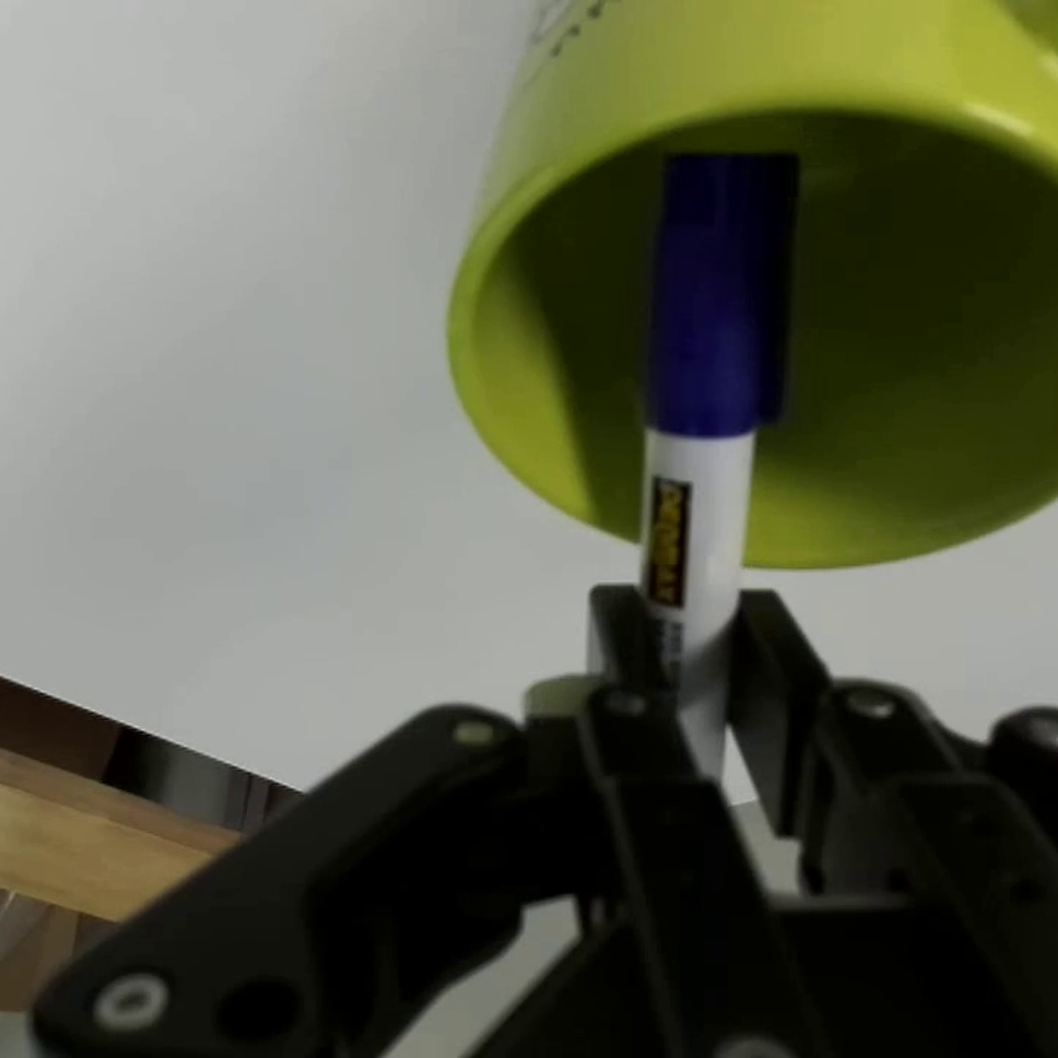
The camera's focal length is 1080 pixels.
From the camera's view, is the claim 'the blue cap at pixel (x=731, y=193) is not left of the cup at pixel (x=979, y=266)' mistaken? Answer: yes
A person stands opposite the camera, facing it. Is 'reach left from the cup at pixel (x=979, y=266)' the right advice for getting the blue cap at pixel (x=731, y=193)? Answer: no
